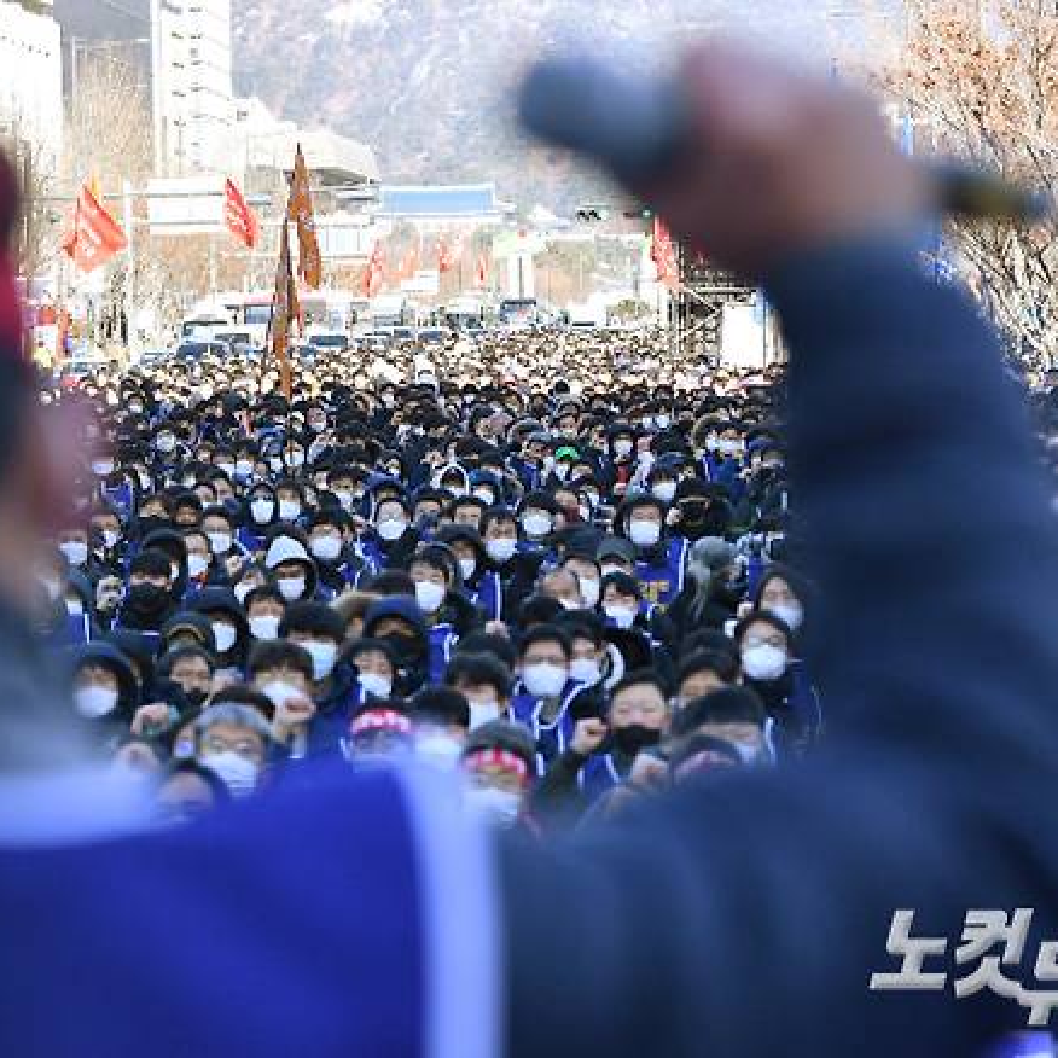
Does the black microphone @ <667, 134> measure wider than 0.02 metres across?
=> yep
